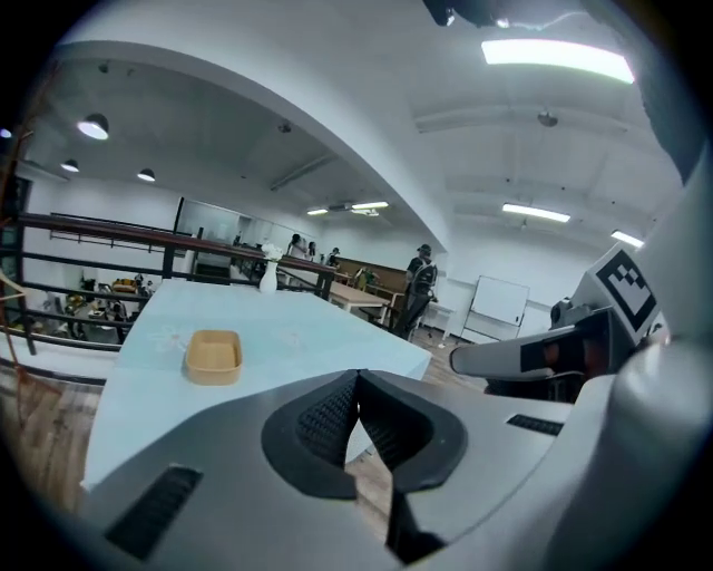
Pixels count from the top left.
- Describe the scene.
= A gripper is held over a table with a pale blue top, which has a tan tray and a white vase with flowers on it. Behind it is a large white room with railings, ceiling lights, a whiteboard and a few people. A lower area with various items can be seen past the railing on the left.
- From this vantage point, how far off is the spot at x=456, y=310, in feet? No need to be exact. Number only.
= 12
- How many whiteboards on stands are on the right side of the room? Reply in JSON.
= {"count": 1}
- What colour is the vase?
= White
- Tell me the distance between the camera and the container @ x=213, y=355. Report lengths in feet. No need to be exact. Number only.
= 1
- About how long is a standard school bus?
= About 12 metres
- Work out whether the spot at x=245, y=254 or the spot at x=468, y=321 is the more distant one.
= spot at x=468, y=321
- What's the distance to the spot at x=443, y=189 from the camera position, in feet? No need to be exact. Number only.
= 10
